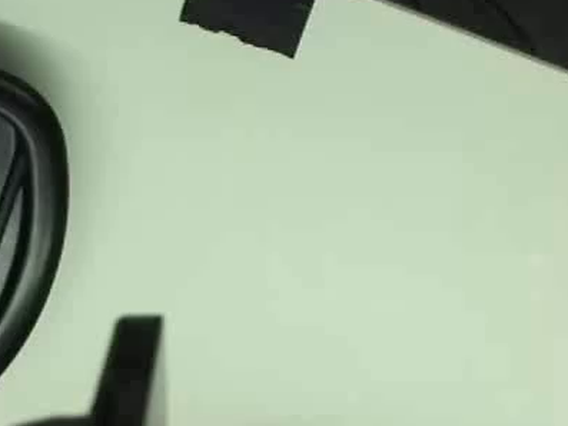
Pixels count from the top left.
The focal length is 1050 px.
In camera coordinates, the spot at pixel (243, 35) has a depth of 415 millimeters.
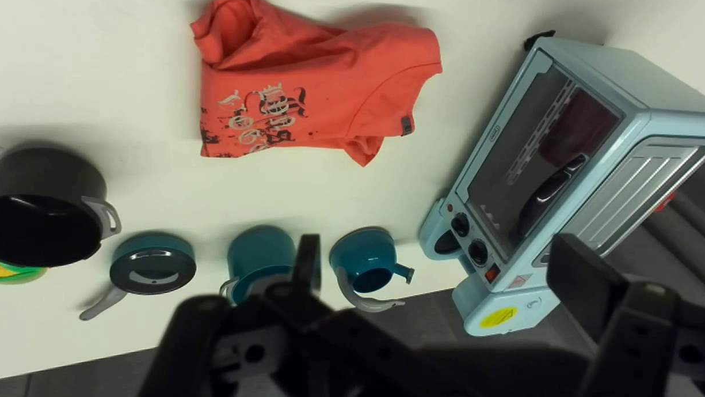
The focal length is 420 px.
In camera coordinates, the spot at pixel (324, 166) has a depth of 603 millimeters.
